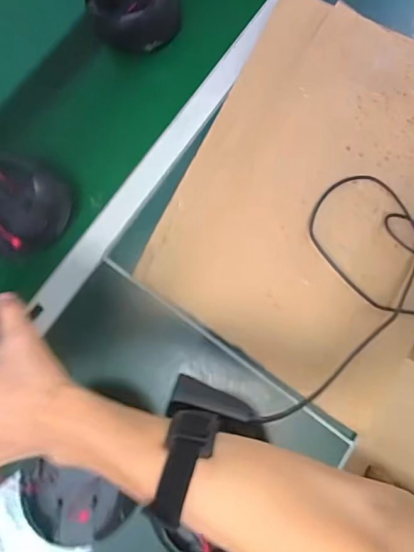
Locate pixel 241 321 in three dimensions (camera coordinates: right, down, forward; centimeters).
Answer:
(5.0, 4.7, 55.7)

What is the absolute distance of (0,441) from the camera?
0.365 meters

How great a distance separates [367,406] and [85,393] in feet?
3.635

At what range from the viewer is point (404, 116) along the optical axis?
52.1 centimetres

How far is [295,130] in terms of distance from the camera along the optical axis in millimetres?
532

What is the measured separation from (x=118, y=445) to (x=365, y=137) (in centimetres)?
46.3

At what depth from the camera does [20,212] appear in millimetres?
516

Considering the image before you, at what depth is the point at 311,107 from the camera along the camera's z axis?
0.533 metres

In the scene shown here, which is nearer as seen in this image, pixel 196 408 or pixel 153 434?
pixel 153 434

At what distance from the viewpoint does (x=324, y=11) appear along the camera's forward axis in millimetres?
527

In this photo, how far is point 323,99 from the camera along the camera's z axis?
53.2cm

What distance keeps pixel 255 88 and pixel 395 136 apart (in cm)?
21.5

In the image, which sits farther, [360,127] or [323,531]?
[360,127]

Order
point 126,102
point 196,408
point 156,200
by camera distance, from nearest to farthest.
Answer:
point 196,408, point 156,200, point 126,102

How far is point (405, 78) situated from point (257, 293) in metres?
0.380

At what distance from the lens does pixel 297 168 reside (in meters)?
0.538

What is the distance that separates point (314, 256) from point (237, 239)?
0.106m

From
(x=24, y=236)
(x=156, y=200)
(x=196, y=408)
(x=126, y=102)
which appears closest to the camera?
(x=196, y=408)

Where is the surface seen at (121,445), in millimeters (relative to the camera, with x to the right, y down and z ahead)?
(-56, 108, 336)

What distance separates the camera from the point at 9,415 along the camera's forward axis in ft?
1.187

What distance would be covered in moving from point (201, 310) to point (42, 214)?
23.2 cm

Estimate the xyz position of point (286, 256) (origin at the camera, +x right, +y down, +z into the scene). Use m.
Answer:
(0.110, -0.034, 0.549)

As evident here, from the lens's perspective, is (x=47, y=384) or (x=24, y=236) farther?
(x=24, y=236)
